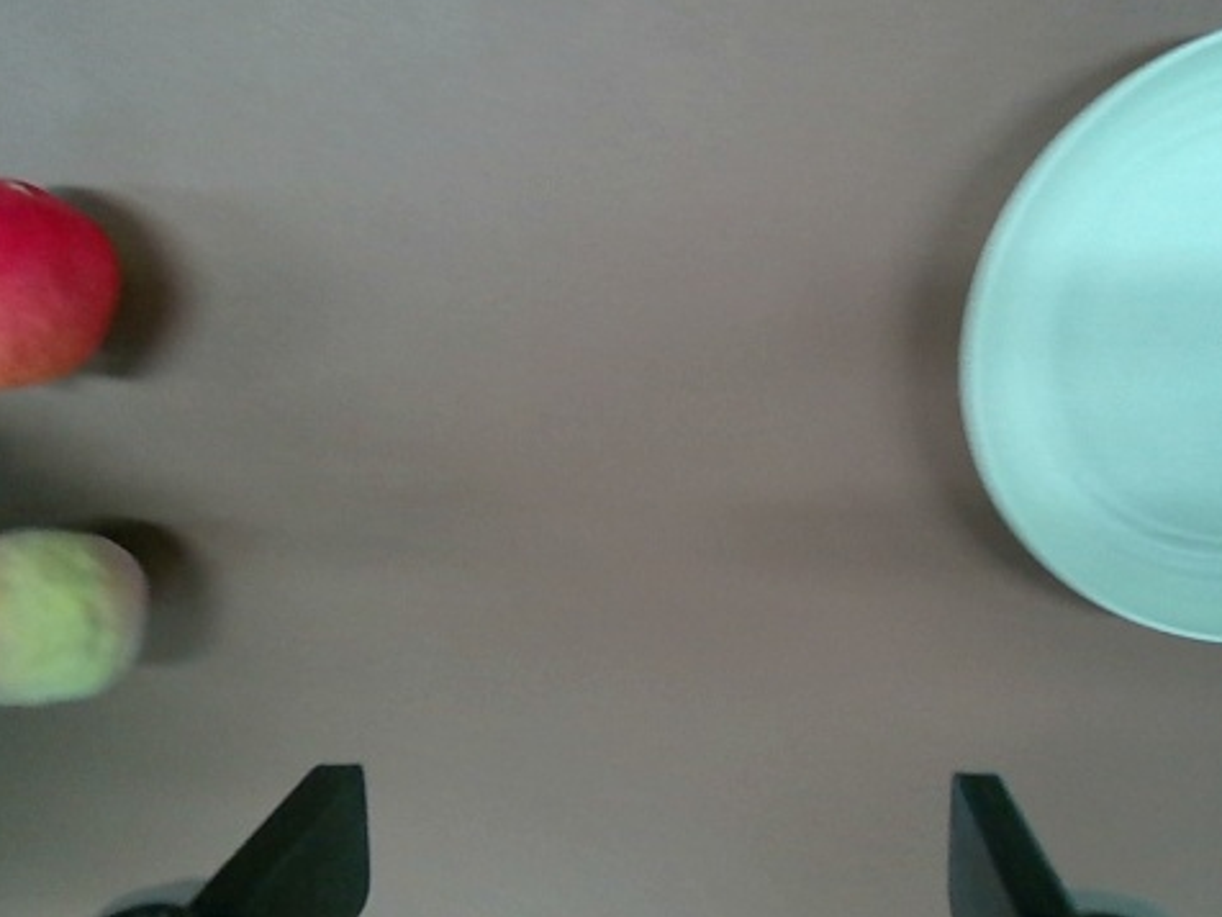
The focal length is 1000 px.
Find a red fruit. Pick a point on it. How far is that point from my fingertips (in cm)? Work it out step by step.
Where the fingertips would meet: pixel (667, 792), depth ≈ 16.4 cm
Red fruit: pixel (11, 273), depth ≈ 34.7 cm
Forward = object depth − fingertip depth = 34.7 − 16.4 = 18.3 cm
Right of the fingertips ≈ -24.4 cm
Down from the fingertips ≈ -11.5 cm
Total distance = √(forward² + right² + down²) = √(18.3² + (-24.4)² + (-11.5)²) = 32.6 cm
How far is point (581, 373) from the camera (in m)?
0.399
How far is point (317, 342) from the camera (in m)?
0.406
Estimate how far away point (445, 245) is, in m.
0.389
